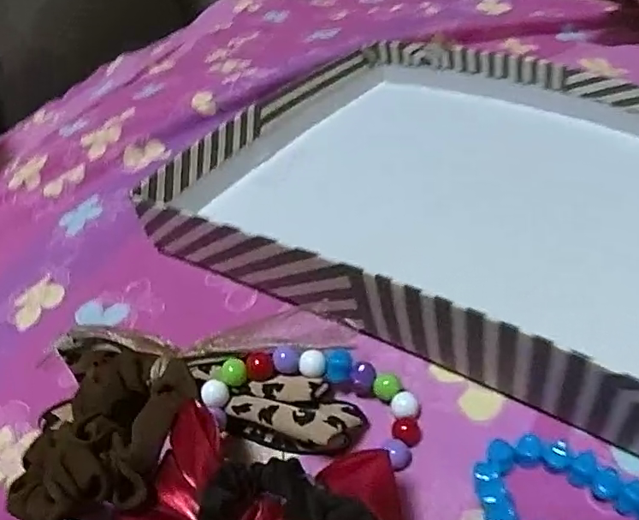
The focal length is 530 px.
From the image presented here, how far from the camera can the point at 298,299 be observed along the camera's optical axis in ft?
0.708

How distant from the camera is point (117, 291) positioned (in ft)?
0.879

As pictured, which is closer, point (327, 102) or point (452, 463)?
point (452, 463)

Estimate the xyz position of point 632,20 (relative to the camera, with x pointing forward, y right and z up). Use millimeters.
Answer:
(492, 339, 310)

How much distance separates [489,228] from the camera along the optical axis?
0.237m

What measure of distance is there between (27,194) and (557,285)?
41.4 cm

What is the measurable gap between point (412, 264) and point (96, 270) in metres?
0.183

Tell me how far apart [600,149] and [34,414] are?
33.4 centimetres

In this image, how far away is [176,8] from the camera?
1390 mm

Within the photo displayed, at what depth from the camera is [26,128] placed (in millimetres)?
623

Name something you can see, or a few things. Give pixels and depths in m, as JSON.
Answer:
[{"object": "striped box", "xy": [495, 335], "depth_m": 0.148}, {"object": "black scrunchie", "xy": [316, 515], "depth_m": 0.116}]

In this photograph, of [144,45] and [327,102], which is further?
[144,45]

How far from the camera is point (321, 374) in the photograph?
0.175m

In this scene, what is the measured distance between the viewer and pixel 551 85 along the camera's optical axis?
0.309 metres

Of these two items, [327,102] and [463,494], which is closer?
[463,494]

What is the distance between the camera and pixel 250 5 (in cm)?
71.1

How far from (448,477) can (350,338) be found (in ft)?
0.232

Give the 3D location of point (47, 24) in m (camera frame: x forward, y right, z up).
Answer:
(1.087, -0.670, 0.628)
